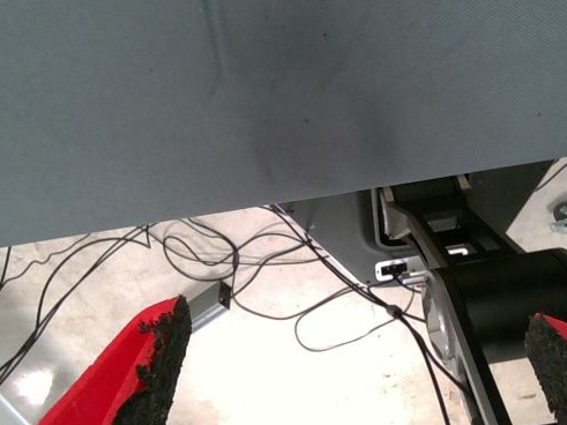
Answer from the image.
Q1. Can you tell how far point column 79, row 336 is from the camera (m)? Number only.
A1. 1.6

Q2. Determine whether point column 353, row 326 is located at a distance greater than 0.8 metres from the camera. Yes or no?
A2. yes

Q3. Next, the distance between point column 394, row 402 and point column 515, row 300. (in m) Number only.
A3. 1.5

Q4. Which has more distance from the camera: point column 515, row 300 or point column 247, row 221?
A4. point column 247, row 221

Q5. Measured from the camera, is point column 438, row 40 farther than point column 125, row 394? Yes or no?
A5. yes

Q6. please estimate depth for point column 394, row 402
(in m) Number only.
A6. 1.8

